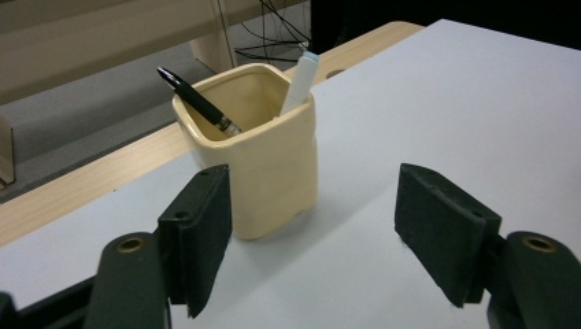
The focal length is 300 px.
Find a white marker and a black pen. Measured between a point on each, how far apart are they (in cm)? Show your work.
White marker: at (302, 78), depth ≈ 18.2 cm
Black pen: at (195, 99), depth ≈ 21.2 cm
Offset in the image plane ≈ 7.5 cm
Depth offset = 21.2 - 18.2 = 3.0 cm
Straight-line distance = √(offset in the image plane² + depth offset²) = √(7.5² + 3.0²) = 8.1 cm
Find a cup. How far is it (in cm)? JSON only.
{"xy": [254, 158], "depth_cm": 18.5}
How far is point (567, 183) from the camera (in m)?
0.271
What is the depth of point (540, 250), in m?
0.063
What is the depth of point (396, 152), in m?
0.319
